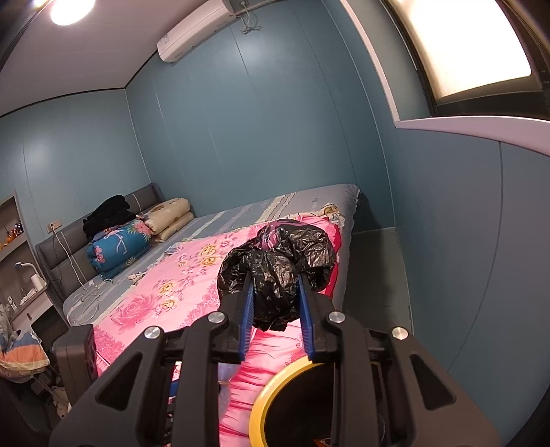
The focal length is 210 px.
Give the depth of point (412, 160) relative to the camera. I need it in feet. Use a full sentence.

From the lens, point (412, 160) is about 1.8ft away.

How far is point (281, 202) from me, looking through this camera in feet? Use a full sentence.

Point (281, 202) sits 5.5ft from the camera.

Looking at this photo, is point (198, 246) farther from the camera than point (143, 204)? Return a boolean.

false

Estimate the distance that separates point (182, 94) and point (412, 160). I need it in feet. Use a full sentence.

The segment joining point (182, 94) and point (412, 160) has a length of 7.4ft.

